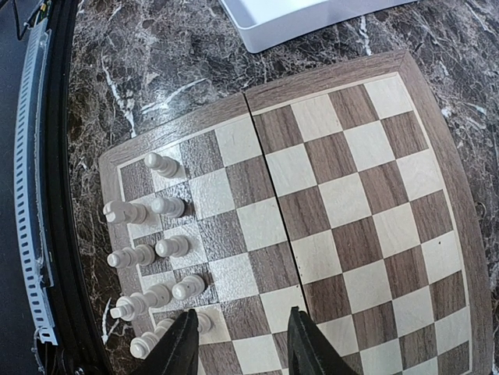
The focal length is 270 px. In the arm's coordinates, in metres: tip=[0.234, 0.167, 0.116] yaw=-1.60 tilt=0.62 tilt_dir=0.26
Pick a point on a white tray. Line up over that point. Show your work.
White tray: at (266, 23)
Going straight down, the gripper lands at: (267, 282)
Error right in the picture ≈ 0.005 m
Error up in the picture ≈ 0.202 m
Picture right, in the arm's axes = (cos(yaw), sin(yaw)) = (cos(-1.60), sin(-1.60)) = (-0.029, -1.000)
Picture up, in the arm's axes = (-sin(yaw), cos(yaw)) = (1.000, -0.029)
Move = error right · picture right + error up · picture up = 0.005 · (-0.029, -1.000) + 0.202 · (1.000, -0.029) = (0.202, -0.011) m
Goal = tip + move = (0.234, 0.167) + (0.202, -0.011) = (0.436, 0.156) m
Distance to move = √(0.202² + (-0.011)²) = 0.202 m
Lined up before moving (within 0.02 m)? 0.202 ≥ 0.02, so no
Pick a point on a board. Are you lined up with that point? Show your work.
Board: at (317, 191)
Going straight down, the gripper lands at: (267, 282)
Error right in the picture ≈ 0.034 m
Error up in the picture ≈ 0.061 m
Picture right, in the arm's axes = (cos(yaw), sin(yaw)) = (cos(-1.60), sin(-1.60)) = (-0.029, -1.000)
Picture up, in the arm's axes = (-sin(yaw), cos(yaw)) = (1.000, -0.029)
Move = error right · picture right + error up · picture up = 0.034 · (-0.029, -1.000) + 0.061 · (1.000, -0.029) = (0.060, -0.036) m
Goal = tip + move = (0.234, 0.167) + (0.060, -0.036) = (0.294, 0.131) m
Distance to move = √(0.060² + (-0.036)²) = 0.070 m
Lined up (within 0.02 m)? 0.070 ≥ 0.02, so no
